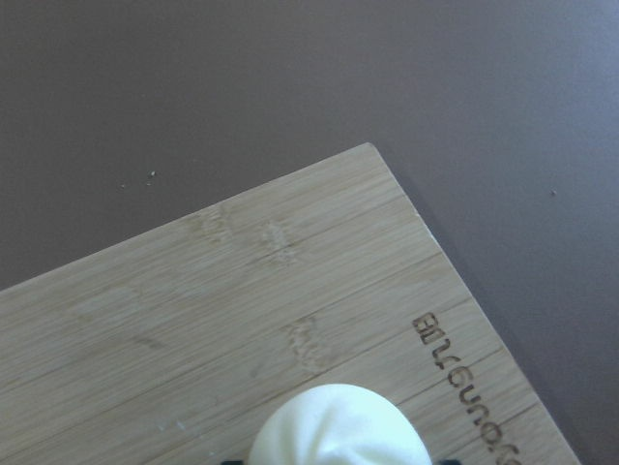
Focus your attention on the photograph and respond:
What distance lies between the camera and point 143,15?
273 millimetres

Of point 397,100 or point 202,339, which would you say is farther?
point 397,100

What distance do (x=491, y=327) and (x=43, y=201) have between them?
0.703 feet

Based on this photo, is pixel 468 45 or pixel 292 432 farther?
pixel 468 45

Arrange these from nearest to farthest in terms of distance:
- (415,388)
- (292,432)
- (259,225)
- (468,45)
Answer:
1. (292,432)
2. (415,388)
3. (259,225)
4. (468,45)

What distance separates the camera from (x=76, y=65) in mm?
256

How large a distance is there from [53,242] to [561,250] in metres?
0.24

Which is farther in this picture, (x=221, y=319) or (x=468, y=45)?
(x=468, y=45)

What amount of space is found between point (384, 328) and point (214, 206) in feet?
0.30

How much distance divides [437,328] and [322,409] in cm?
5.9

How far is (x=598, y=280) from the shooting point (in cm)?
21.0

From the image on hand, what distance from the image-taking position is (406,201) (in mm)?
204

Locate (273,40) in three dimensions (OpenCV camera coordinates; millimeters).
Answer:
(-22, -115, 267)

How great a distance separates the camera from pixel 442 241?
216 mm

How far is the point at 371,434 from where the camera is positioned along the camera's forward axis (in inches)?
5.77

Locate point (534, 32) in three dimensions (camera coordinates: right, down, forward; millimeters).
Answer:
(137, -124, 275)

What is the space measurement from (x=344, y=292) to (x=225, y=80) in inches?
5.64

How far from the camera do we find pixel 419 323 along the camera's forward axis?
181mm

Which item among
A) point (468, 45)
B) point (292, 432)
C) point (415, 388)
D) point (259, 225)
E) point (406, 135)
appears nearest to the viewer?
point (292, 432)

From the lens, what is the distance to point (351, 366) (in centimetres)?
17.3

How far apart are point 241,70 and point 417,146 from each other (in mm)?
109

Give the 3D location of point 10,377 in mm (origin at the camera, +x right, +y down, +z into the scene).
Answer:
(-114, 54, 170)

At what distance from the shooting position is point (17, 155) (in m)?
0.23
